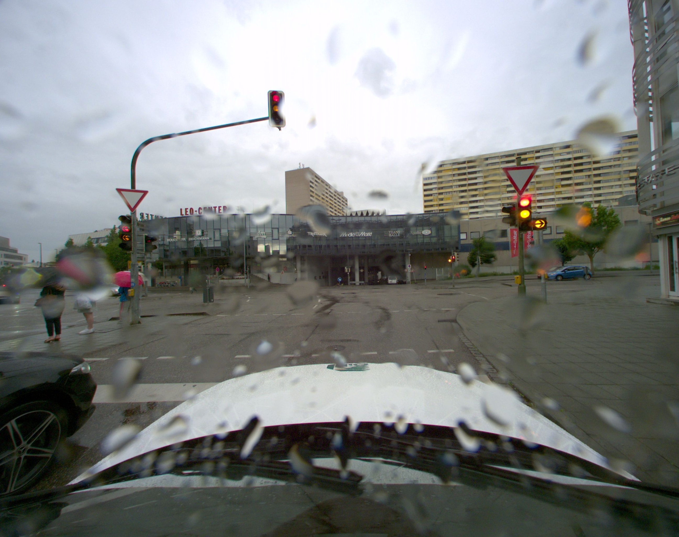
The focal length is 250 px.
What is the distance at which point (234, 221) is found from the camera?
4238 centimetres

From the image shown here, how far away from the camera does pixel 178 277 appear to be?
4694 centimetres

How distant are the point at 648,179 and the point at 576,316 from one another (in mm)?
6401

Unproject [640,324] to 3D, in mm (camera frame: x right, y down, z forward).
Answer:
(6711, 1291, 5753)

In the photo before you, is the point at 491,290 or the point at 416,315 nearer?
the point at 416,315

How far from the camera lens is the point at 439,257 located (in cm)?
5326

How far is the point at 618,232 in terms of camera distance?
29771 millimetres

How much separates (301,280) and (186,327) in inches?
1595

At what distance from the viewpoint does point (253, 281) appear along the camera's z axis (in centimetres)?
4511

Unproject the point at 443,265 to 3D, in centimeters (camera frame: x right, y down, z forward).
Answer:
(2079, -32, 5301)

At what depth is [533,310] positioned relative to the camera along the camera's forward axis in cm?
830

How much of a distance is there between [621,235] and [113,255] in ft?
274

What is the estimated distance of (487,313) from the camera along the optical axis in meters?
8.19

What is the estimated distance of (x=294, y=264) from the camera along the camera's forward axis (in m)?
44.6

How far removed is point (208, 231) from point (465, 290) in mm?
36071

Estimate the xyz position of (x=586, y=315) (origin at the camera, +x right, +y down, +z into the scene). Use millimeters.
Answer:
(6797, 1333, 7126)

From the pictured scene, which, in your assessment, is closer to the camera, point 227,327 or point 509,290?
point 227,327

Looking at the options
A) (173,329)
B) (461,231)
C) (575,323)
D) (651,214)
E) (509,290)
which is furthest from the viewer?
(461,231)

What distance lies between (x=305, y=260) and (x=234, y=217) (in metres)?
14.9

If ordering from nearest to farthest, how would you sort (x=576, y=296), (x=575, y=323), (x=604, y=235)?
(x=575, y=323), (x=576, y=296), (x=604, y=235)

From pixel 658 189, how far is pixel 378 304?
10.3 m

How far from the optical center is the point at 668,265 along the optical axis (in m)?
8.97

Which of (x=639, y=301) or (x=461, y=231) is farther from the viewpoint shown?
(x=461, y=231)
